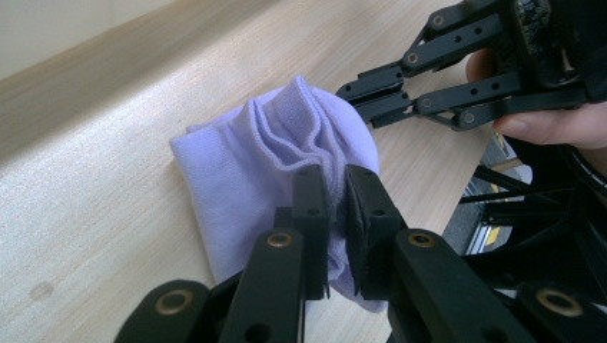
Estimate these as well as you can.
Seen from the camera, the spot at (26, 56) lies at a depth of 4.6 in.
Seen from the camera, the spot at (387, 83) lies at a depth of 6.3 in.
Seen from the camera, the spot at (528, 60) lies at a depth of 5.6 in.
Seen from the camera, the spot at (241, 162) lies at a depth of 4.0 in.
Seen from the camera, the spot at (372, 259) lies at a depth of 2.9 in.
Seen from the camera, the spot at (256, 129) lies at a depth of 3.9 in.
